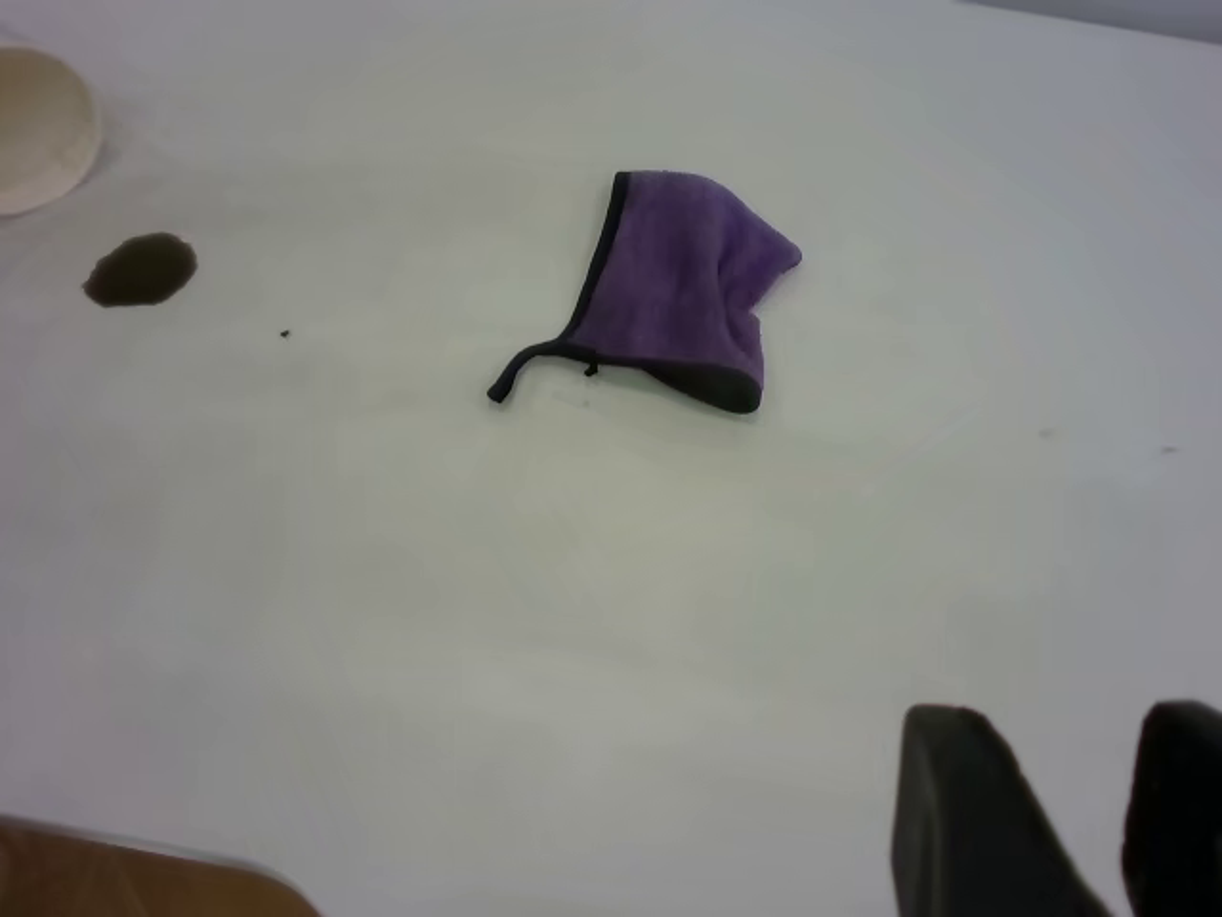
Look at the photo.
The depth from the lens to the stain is five hundred eighty-two millimetres.
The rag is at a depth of five hundred seventy millimetres.
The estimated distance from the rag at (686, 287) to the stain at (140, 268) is two hundred seventy-one millimetres.
